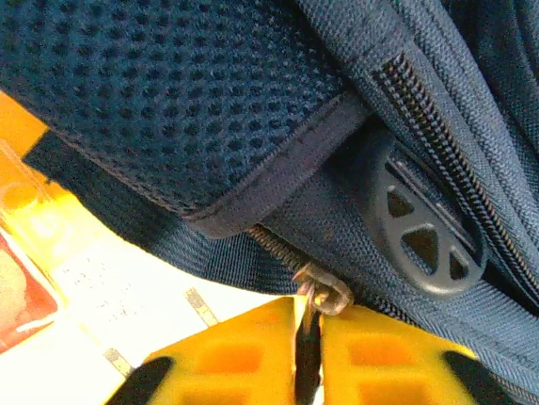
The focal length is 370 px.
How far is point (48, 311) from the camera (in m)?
0.121
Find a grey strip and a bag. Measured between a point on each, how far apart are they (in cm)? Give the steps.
Grey strip: at (293, 164), depth ~ 6.7 cm
Bag: at (260, 84), depth ~ 6.4 cm
Offset in the image plane ~ 1.5 cm
Depth offset = 6.7 - 6.4 = 0.3 cm
Straight-line distance = sqrt(offset in the image plane**2 + depth offset**2) = sqrt(1.5**2 + 0.3**2) = 1.5 cm
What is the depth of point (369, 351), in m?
0.071
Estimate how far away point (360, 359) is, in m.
0.070
